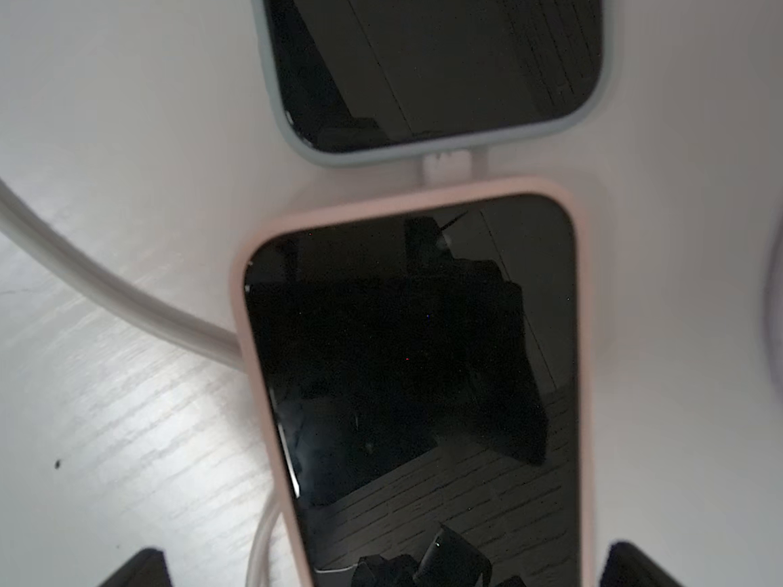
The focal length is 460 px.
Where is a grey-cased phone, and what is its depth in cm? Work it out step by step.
Position in the image: (433, 17)
Edges: (255, 24), (605, 24)
Span in pixels = 605 − 255 = 350 px
True span ≈ 7.5 cm
Depth = focal length × true span ÷ span in pixels = 460 × 7.5 ÷ 350 = 9.9 cm
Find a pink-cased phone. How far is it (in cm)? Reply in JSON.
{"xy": [411, 390], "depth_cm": 11.2}
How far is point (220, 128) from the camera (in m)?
0.105
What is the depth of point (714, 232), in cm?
12.3
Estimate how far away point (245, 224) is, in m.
0.111
